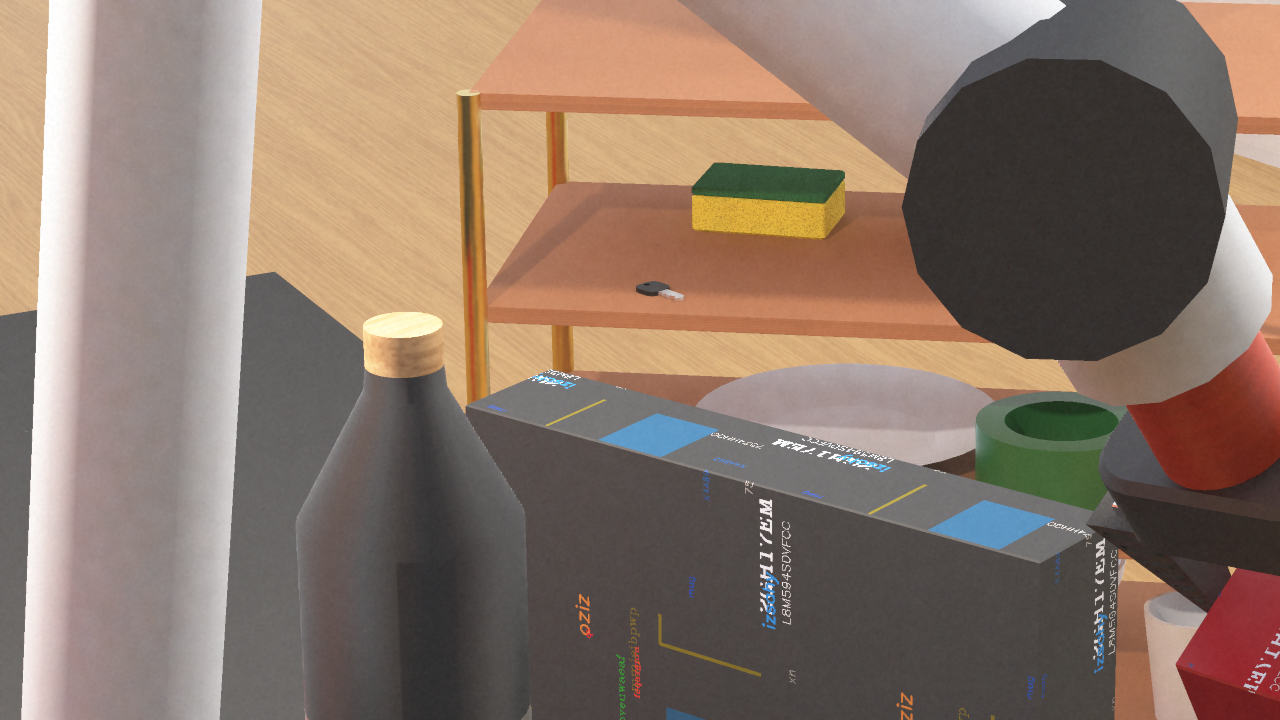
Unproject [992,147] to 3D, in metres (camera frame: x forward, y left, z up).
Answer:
(1.113, -0.101, 0.061)

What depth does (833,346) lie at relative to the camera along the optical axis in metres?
4.207

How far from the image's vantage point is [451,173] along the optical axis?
4841mm

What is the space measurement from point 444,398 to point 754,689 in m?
0.262

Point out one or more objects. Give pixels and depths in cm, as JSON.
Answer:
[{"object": "bottle", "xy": [412, 552], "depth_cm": 144.7}]

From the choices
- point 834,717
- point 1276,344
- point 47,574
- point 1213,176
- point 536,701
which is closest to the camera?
point 1213,176

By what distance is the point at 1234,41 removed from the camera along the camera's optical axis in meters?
2.570

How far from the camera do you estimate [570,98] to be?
2.475 metres

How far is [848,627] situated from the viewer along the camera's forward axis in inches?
63.56

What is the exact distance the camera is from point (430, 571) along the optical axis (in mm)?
1449

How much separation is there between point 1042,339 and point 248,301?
54.41 inches

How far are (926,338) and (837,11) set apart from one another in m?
1.351

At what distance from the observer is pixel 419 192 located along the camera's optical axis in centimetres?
476.7

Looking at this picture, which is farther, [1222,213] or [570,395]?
[570,395]

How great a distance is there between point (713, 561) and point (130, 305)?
0.426 meters

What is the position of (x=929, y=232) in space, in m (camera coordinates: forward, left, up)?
(1.125, -0.084, 0.037)

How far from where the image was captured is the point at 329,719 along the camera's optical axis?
1484 millimetres

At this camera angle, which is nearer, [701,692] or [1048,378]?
[701,692]
